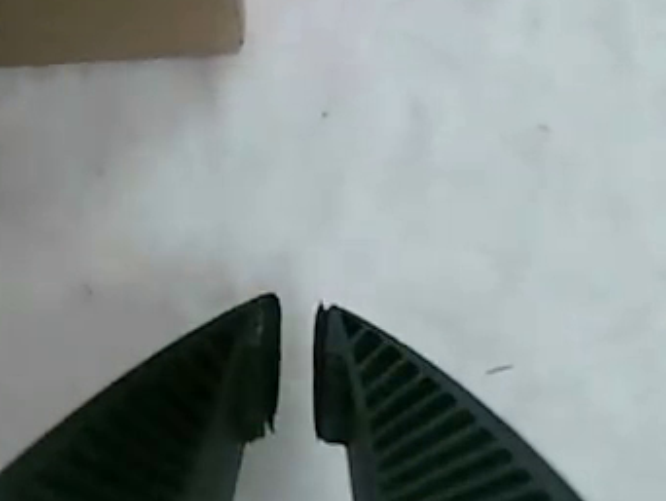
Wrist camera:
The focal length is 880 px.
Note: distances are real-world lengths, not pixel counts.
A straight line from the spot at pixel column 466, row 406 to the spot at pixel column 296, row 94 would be 0.087 m long.
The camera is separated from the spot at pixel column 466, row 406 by 0.112 m.
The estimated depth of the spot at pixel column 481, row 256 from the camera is 0.177 m.
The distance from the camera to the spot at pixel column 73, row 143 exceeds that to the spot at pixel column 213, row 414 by 0.064 m.
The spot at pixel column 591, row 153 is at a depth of 0.180 m.
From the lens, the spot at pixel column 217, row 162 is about 0.176 m away.
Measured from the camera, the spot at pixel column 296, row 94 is 0.178 m away.
